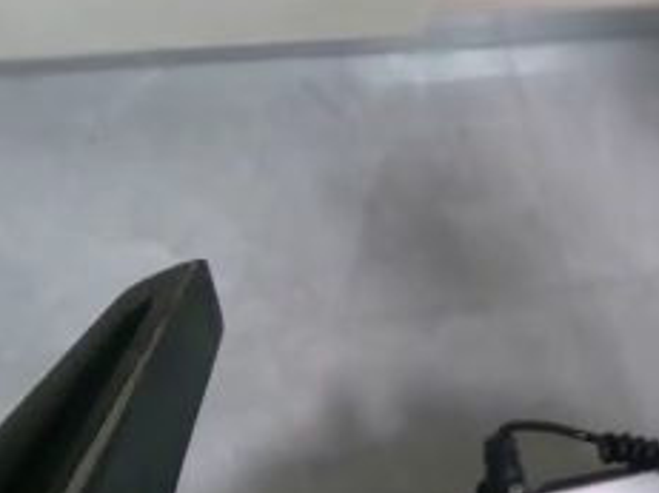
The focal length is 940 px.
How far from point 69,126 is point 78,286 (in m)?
0.151

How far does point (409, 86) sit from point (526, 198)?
0.535 ft

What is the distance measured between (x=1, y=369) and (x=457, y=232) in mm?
423

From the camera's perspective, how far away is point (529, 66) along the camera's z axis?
0.991 metres

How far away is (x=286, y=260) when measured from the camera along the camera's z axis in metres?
0.894

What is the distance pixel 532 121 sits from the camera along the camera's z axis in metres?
0.972

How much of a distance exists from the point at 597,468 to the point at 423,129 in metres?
0.441

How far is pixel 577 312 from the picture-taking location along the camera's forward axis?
90.9 cm

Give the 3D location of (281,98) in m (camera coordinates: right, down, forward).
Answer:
(-0.043, -0.142, 0.945)

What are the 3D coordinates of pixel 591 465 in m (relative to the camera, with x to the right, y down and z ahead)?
(0.179, 0.150, 0.615)

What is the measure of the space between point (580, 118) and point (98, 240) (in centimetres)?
49.5

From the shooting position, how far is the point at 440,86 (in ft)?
3.185

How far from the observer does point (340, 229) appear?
910 millimetres

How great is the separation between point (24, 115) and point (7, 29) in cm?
15.3

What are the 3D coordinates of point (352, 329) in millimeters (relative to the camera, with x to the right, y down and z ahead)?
(22, 77, 879)

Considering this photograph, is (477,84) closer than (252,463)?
No

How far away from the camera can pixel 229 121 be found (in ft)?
3.057

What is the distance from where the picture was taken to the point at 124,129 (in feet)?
3.010

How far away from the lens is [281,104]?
943mm
